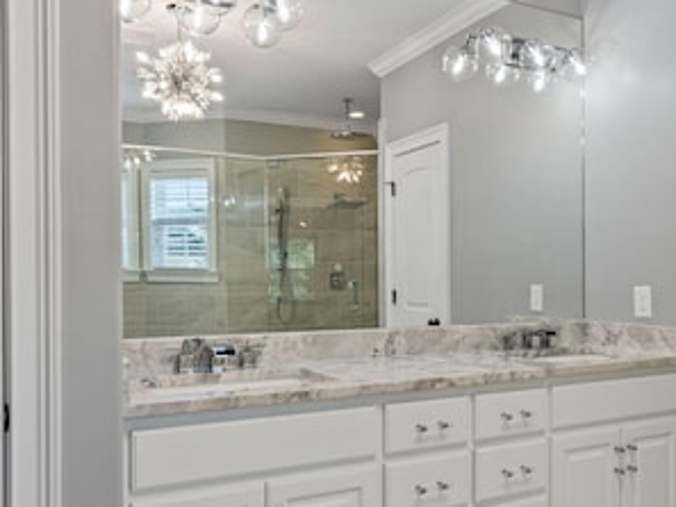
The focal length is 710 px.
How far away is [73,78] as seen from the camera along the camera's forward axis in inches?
64.0

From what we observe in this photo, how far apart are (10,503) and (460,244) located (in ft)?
6.03

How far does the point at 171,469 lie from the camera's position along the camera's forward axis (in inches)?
68.6

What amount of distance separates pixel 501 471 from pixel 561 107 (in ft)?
5.43

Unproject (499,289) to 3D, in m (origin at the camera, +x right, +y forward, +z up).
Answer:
(0.68, 2.93, -0.15)

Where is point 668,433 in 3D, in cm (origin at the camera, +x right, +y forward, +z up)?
(124, 253, -67)

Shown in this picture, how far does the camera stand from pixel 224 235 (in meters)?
2.43

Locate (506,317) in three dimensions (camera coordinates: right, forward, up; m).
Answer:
(0.72, 2.93, -0.27)

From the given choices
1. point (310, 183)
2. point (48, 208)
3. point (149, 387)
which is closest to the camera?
point (48, 208)

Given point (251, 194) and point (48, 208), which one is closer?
point (48, 208)

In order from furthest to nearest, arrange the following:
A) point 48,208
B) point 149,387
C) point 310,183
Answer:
point 310,183
point 149,387
point 48,208

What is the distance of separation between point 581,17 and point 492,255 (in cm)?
116

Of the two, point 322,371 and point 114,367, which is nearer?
point 114,367

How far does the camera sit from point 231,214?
245 cm

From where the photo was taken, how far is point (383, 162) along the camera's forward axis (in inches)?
107

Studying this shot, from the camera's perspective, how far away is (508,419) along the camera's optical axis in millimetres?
2205

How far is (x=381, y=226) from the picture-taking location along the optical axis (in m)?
2.69

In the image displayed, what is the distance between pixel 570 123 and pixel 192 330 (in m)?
1.84

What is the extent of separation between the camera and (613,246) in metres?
2.91

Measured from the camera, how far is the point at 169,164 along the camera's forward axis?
2373 millimetres

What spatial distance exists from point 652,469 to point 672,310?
0.61 meters

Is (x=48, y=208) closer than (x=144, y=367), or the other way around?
(x=48, y=208)

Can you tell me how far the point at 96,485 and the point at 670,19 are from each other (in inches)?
99.7
